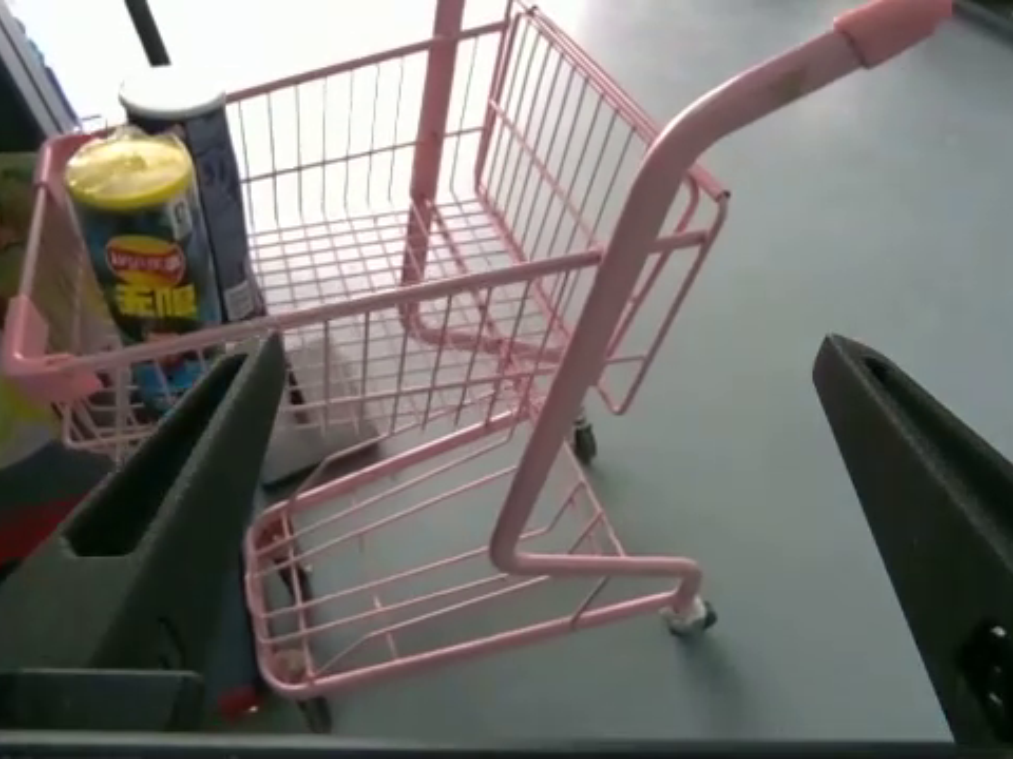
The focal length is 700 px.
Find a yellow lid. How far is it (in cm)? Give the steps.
Position in the image: (127, 171)
Edges: (66, 171), (193, 171)
Apparent size = 193 - 66 = 127 px
Actual size: about 6.7 cm
Distance from the camera = focal length * actual size / apparent size = 700 * 6.7 / 127 = 36.9 cm
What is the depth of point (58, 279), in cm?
53.2
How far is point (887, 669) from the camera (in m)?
1.023
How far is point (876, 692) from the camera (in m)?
1.001
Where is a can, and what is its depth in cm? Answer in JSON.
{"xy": [174, 98], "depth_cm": 47.0}
